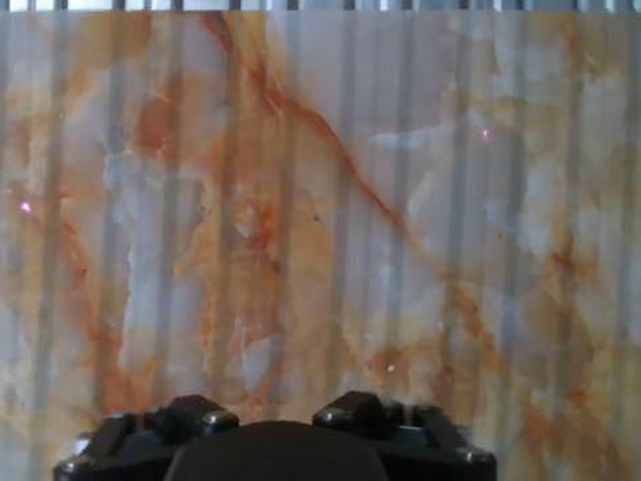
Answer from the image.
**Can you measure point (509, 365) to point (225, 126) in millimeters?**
About 258 mm

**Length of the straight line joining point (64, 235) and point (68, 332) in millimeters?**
About 66 mm

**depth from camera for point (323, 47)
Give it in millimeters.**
About 418 mm

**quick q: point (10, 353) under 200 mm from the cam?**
Nope

